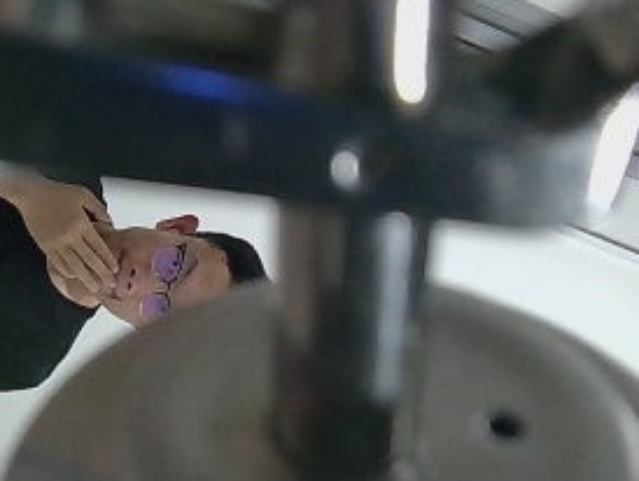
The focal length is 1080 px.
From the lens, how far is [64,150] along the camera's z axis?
0.10 meters

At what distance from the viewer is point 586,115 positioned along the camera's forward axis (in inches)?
4.57

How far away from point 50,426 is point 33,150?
5.3 centimetres

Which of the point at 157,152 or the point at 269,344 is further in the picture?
the point at 269,344

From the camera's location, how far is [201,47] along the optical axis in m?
0.11

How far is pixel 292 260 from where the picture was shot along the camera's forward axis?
116 mm

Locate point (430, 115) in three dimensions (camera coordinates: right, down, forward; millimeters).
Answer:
(11, -12, 109)

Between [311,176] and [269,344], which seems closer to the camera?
[311,176]

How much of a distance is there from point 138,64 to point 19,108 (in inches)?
0.46

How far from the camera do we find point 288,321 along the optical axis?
0.396 ft

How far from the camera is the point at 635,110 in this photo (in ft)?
0.41

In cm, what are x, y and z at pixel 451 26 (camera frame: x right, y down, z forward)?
(1.3, -2.1, 11.0)

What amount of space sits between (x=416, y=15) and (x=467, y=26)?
470 millimetres

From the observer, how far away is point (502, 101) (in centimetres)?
11.5

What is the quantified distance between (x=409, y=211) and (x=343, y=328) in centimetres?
1.5

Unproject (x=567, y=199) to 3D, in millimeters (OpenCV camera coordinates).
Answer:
(26, -4, 116)

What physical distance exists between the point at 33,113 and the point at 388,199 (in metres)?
0.04

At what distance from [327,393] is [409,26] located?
4.2 centimetres

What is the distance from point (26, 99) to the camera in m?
0.10

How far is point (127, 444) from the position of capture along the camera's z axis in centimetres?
13.1
